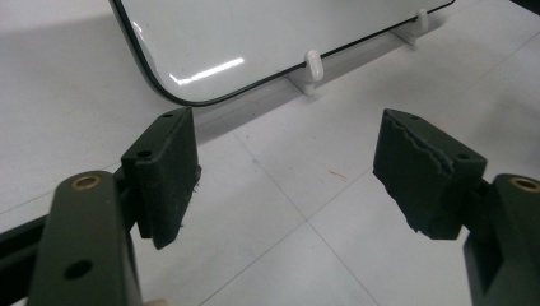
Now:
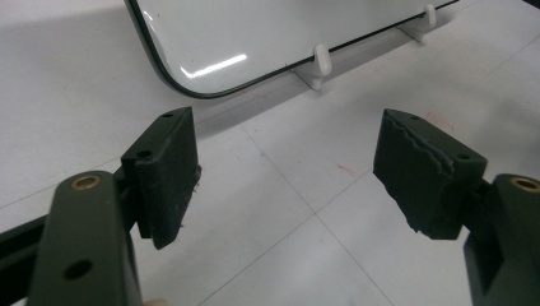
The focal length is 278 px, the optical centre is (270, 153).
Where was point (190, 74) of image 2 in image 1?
[180, 82]
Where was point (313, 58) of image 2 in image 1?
[305, 64]
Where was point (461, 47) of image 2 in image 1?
[454, 51]
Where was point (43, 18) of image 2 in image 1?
[36, 26]
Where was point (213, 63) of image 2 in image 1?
[203, 70]
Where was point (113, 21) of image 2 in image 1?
[103, 29]
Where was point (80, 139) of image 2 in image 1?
[71, 148]
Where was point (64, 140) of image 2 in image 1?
[55, 149]
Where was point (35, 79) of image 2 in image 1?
[26, 88]
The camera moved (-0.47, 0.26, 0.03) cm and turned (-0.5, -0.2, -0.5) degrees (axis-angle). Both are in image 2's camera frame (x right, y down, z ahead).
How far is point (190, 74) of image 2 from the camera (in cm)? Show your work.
Same point in image 1: (180, 82)
Lens distortion: small
Corrected for the turn = (180, 82) rotated by (0.5, 0.2, 0.5) degrees = (182, 79)
Shift in x = 182 - 190 = -8 px, too small to triangulate
Depth ≈ 15.3 cm
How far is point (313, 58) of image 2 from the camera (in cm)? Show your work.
Same point in image 1: (305, 64)
Lens distortion: small
Corrected for the turn = (305, 64) rotated by (0.5, 0.2, 0.5) degrees = (307, 62)
Shift in x = 307 - 313 = -6 px, too small to triangulate
Depth ≈ 20.5 cm
